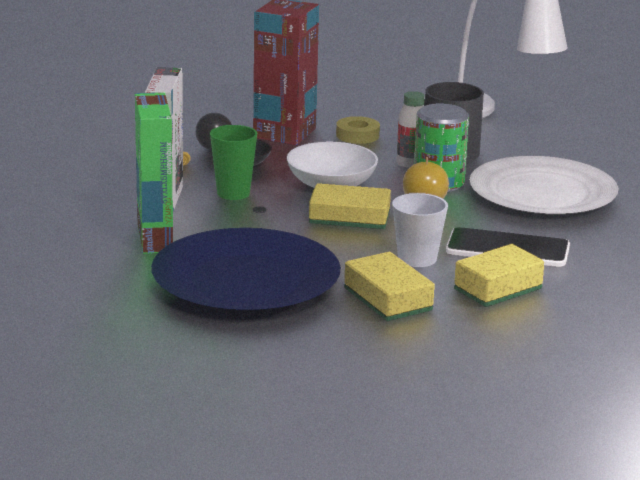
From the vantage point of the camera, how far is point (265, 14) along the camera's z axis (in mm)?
2611

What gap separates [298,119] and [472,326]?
62.6cm

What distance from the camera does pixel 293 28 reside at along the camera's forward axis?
2.602 m

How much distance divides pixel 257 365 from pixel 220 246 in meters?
0.307

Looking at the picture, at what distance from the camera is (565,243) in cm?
235.7

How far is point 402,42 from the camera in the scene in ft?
10.288

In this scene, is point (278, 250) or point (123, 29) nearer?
point (278, 250)

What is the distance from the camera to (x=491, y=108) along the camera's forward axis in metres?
2.804

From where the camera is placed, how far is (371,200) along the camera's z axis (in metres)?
2.412

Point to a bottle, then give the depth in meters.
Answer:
(408, 128), 2.582 meters

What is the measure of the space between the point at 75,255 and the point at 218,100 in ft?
2.008

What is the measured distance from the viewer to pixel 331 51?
3081mm

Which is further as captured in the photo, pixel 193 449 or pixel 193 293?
pixel 193 293

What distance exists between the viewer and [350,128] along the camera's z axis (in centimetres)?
269.3

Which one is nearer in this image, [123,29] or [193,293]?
[193,293]

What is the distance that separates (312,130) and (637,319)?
0.731m

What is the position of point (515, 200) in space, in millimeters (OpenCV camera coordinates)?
(275, -56, 2495)

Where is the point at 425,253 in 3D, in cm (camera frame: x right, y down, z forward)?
(13.6, 1.7, 228.9)
